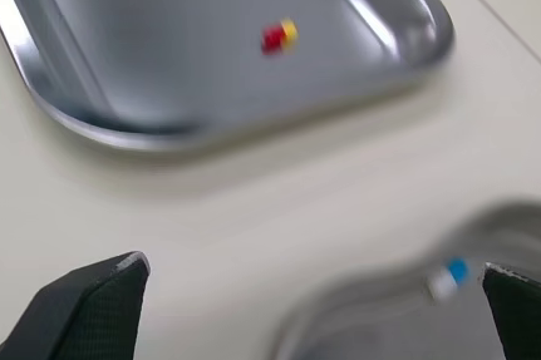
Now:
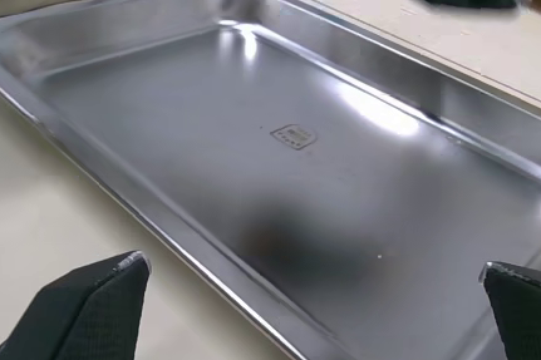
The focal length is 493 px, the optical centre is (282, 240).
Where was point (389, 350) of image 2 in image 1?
[123, 68]
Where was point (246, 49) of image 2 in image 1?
out of view
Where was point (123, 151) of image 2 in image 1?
out of view
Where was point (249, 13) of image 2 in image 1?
out of view
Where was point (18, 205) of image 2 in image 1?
out of view
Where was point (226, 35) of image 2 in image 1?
out of view
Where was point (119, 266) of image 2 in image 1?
on the gripper
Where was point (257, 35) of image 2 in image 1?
out of view
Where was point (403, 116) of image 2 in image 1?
out of view
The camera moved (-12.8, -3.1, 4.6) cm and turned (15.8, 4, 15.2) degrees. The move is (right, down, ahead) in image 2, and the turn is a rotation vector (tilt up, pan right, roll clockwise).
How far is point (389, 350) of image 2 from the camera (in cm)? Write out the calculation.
Same point in image 1: (123, 68)
Lens distortion: small
With the camera's turn undone = (123, 68) rotated by (-15.8, -4, -15.2) degrees = (71, 257)
Disparity in x = 71 - 389 = -318 px
Pixels from centre = 71 - 282 = -211 px
Depth = (focal length × move right - pixels from centre × move ahead) / disparity = (493 × (-12.8) - (-211) × 4.6) / (-318) = (-6310.4 - (-970.6)) / (-318) = -5339.8 / (-318) = 16.8 cm
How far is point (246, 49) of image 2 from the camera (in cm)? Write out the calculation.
Same point in image 1: out of view, so can't triangulate
Estimated depth ≈ 32.2 cm
